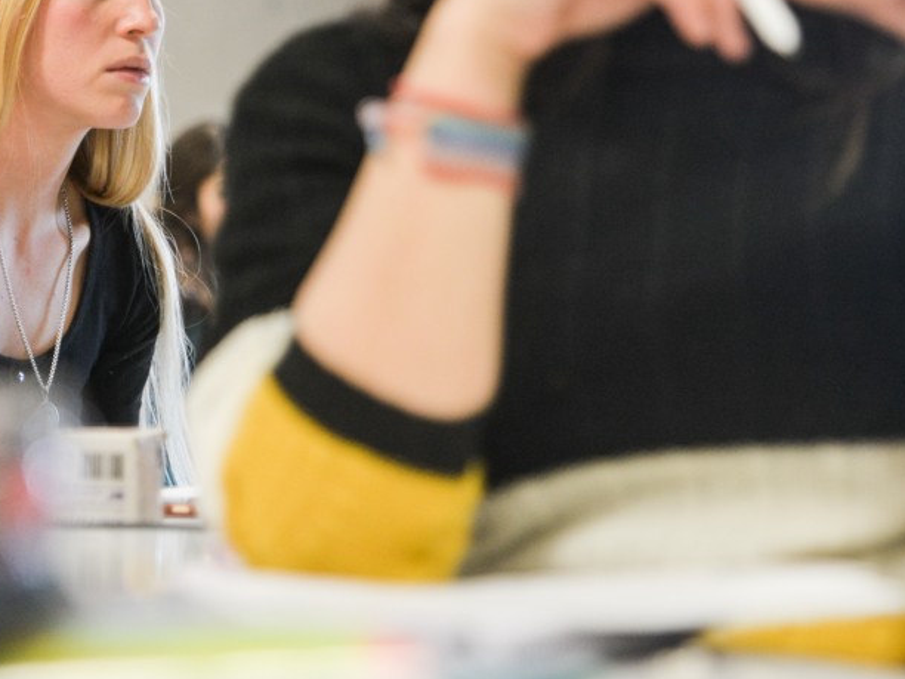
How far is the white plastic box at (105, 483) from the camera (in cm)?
218.1
